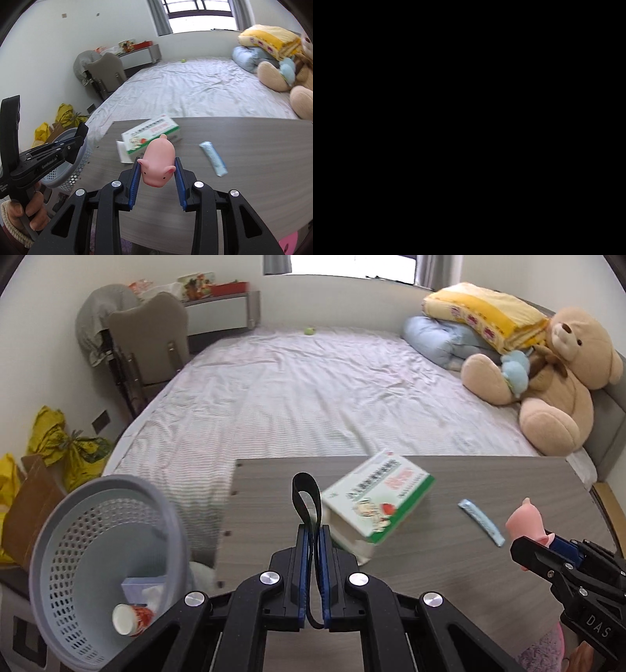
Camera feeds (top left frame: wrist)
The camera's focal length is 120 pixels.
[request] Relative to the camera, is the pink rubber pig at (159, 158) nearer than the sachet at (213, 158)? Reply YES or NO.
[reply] YES
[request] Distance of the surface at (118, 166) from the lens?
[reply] 26.2 cm
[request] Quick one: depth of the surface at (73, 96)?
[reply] 125.6 cm
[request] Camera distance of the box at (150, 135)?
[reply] 26.2 cm
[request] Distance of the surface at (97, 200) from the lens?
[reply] 6.4 cm
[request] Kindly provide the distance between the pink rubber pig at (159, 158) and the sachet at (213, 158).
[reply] 15.0 cm
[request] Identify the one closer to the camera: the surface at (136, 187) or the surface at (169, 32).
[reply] the surface at (136, 187)
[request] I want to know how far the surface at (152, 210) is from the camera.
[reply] 17.4 cm
